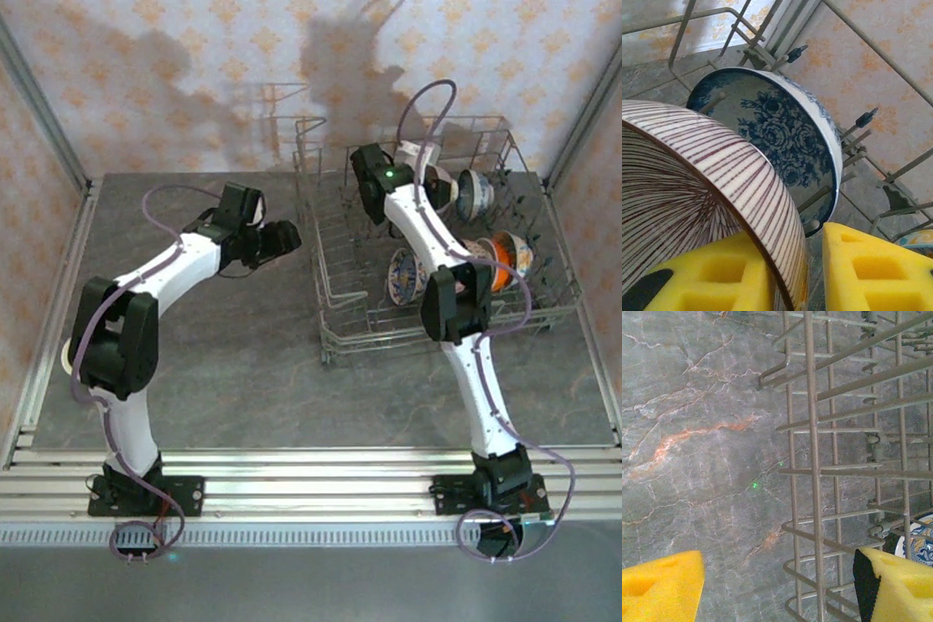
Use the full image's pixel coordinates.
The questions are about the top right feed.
On which side, left or right, of the fingers is the dish rack at (910, 81)?
(1) left
(2) right
Answer: (2) right
How far must you still advance to be level with the dish rack at (910, 81)?
(1) 6.4 inches
(2) 11.3 inches
Answer: (1) 6.4 inches
